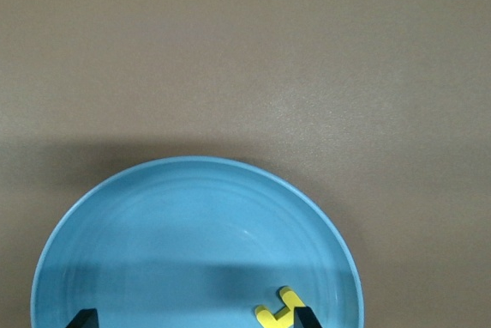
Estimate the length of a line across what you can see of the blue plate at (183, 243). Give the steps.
Real span: about 18.7 cm
Opposite edges: (35, 276), (357, 276)
Apparent span = 357 - 35 = 322 px
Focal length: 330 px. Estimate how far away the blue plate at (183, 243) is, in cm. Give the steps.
Depth = focal length * real span / apparent span = 330 * 18.7 / 322 = 19.2 cm
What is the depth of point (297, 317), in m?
0.138
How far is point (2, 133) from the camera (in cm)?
20.9
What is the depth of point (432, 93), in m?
0.201
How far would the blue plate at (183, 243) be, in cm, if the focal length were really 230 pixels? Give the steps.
Depth = focal length * real span / apparent span = 230 * 18.7 / 322 = 13.4 cm
